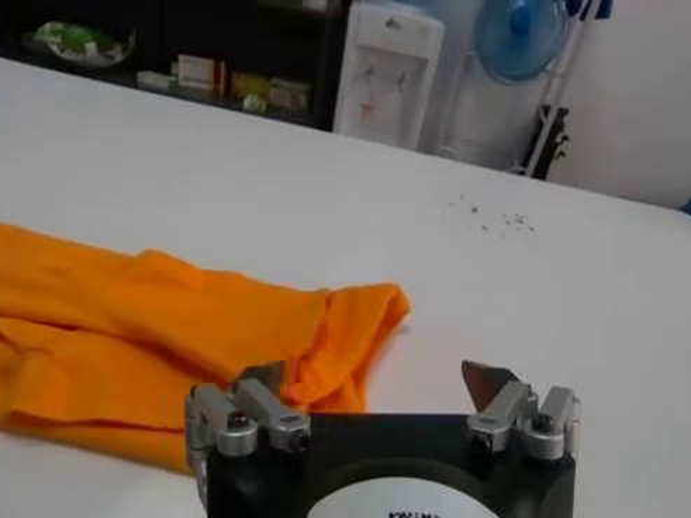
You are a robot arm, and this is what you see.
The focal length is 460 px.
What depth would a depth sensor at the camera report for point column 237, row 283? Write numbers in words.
Thirty-six centimetres.

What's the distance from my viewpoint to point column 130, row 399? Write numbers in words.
Twenty-seven centimetres.

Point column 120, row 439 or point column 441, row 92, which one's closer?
Point column 120, row 439.

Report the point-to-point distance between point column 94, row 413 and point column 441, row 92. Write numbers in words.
One hundred sixty-nine centimetres.

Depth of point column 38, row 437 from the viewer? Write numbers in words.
Twenty-four centimetres.

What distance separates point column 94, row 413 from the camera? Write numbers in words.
Twenty-six centimetres.

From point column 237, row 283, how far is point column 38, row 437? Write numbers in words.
Sixteen centimetres.

